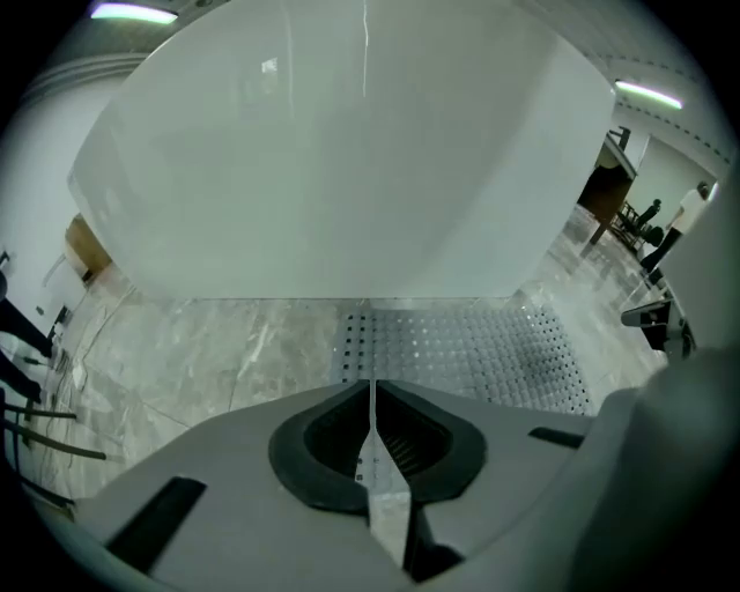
<question>At which pixel can you see the tub wall, and how far away, in centimeters?</question>
<answer>(348, 152), 19.0 cm</answer>
<question>At which pixel can you see the mat, and how far away, in centimeters?</question>
<answer>(463, 353), 34.0 cm</answer>
